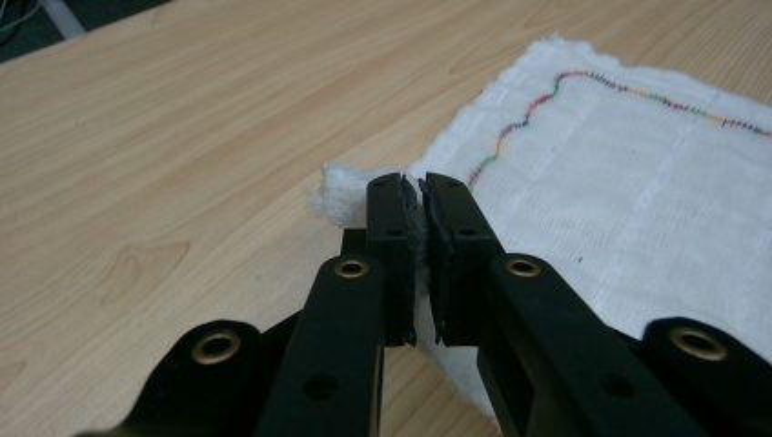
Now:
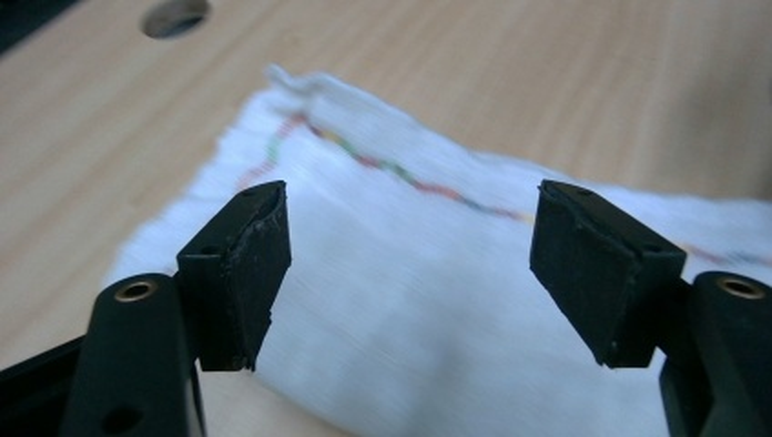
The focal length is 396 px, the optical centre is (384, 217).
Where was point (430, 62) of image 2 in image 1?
[681, 32]
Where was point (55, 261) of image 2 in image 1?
[376, 87]
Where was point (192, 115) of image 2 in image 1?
[476, 19]
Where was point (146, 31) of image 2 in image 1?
out of view
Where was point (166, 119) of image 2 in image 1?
[453, 16]
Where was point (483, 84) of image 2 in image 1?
[732, 56]
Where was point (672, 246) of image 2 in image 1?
on the gripper
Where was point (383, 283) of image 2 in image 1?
[669, 166]
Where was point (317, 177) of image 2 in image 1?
[597, 85]
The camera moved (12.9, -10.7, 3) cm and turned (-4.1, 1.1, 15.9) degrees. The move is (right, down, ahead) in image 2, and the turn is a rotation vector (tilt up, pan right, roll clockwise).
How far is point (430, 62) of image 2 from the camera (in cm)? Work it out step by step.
Same point in image 1: (681, 32)
Lens distortion: small
With the camera's turn undone = (681, 32) rotated by (4.1, -1.1, -15.9) degrees = (615, -78)
Shift in x = 615 - 430 = 185 px
Pixels from centre = 615 - 384 = 231 px
Depth = (focal length · move right - pixels from centre · move ahead) / shift = (396 · 12.9 - 231 · 3) / 185 = (5108.4 - 693) / 185 = 4415.4 / 185 = 23.9 cm
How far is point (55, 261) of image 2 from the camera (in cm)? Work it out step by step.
Same point in image 1: (376, 87)
Lens distortion: small
With the camera's turn undone = (376, 87) rotated by (4.1, -1.1, -15.9) degrees = (328, 63)
Shift in x = 328 - 55 = 273 px
Pixels from centre = 328 - 384 = -56 px
Depth = (focal length · move right - pixels from centre · move ahead) / shift = (396 · 12.9 - (-56) · 3) / 273 = (5108.4 - (-168)) / 273 = 5276.4 / 273 = 19.3 cm
